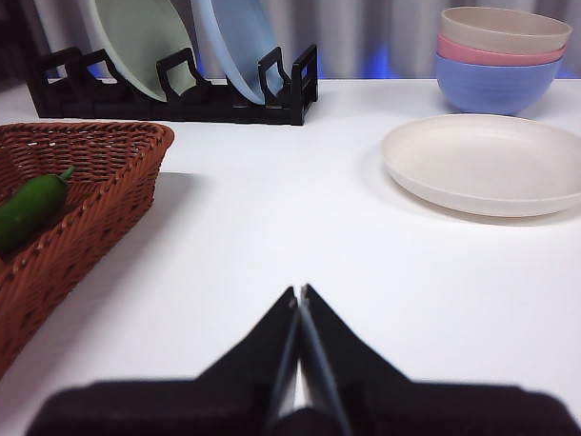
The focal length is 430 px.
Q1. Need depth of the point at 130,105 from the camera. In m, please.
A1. Somewhere near 0.617 metres.

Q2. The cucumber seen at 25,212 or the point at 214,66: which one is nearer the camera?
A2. The closer one is the cucumber seen at 25,212.

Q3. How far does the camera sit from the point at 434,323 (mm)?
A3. Looks like 267 millimetres.

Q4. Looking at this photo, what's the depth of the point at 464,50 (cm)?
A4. Around 49.0 centimetres.

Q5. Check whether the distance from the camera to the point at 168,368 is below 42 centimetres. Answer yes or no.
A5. yes

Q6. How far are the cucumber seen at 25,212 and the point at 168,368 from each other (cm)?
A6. It comes to 17.7 centimetres.

